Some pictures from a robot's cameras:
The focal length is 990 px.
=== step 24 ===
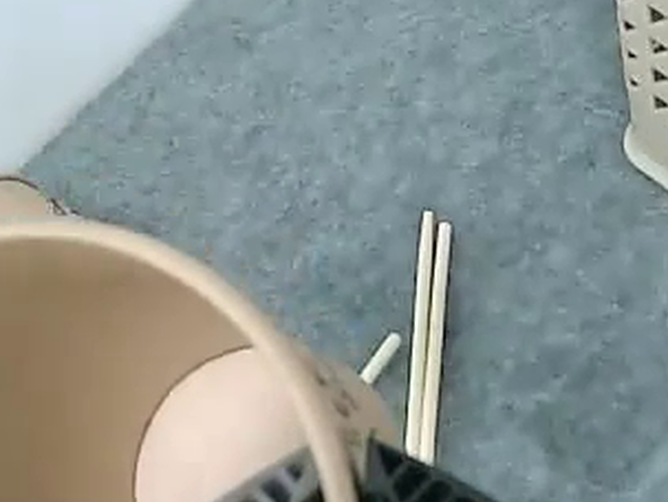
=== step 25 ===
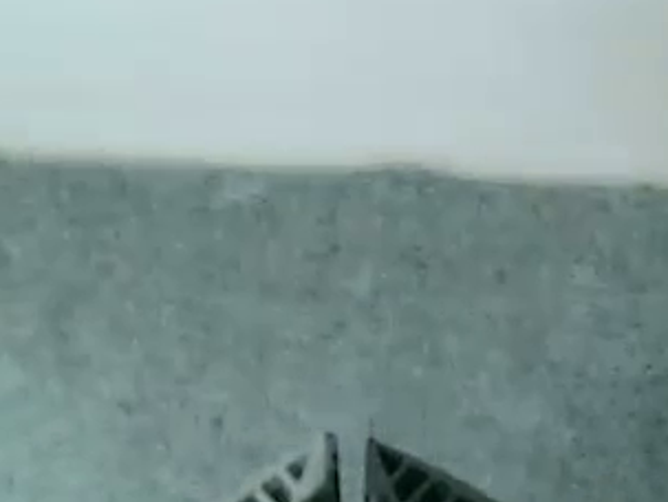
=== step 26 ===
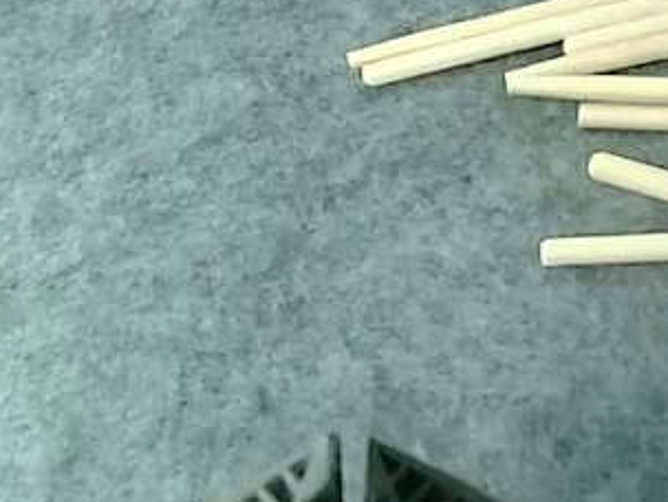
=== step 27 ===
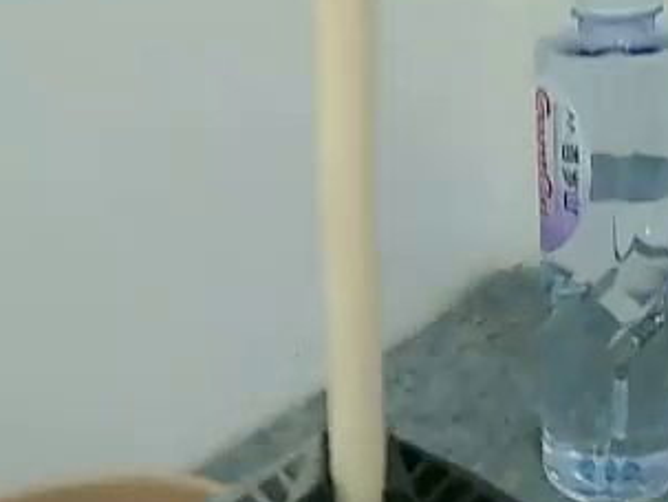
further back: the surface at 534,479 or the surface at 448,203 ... the surface at 448,203
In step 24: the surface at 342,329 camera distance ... 0.415 m
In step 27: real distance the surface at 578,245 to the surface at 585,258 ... 0.006 m
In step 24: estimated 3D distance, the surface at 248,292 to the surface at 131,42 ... 0.174 m
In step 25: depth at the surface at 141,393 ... 0.406 m
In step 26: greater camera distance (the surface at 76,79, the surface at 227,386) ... the surface at 76,79
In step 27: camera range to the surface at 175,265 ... 0.466 m
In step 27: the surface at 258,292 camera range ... 0.506 m
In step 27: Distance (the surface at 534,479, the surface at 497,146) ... 0.265 m
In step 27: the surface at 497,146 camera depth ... 0.643 m
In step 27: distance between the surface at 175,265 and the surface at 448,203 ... 0.208 m
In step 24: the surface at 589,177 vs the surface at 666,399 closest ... the surface at 666,399
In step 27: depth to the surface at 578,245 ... 0.390 m
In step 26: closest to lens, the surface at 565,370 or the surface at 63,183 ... the surface at 565,370
